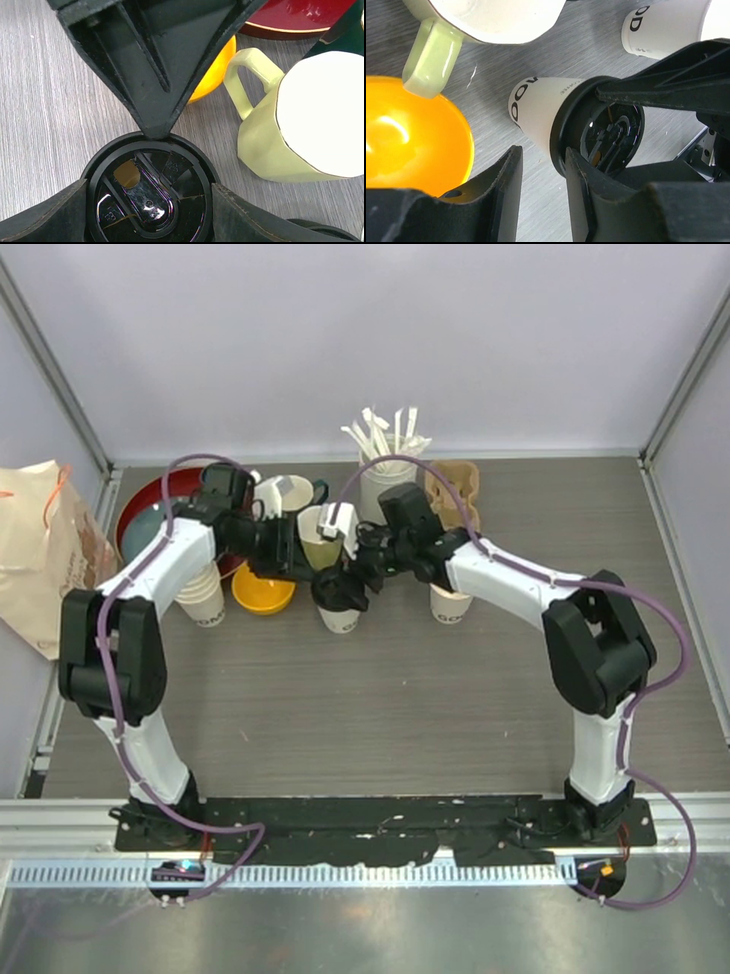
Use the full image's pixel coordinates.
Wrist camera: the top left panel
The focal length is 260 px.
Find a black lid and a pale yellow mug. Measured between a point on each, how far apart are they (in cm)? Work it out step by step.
Black lid: at (149, 218), depth ≈ 13.9 cm
Pale yellow mug: at (298, 125), depth ≈ 15.9 cm
Difference in the image plane ≈ 10.5 cm
Depth difference = 15.9 - 13.9 = 2.0 cm
Straight-line distance = sqrt(difference in the image plane^2 + depth difference^2) = sqrt(10.5^2 + 2.0^2) = 10.7 cm
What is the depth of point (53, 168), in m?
0.265
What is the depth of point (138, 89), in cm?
12.2
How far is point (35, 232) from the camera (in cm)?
8.2
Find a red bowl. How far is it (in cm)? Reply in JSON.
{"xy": [290, 16], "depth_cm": 29.2}
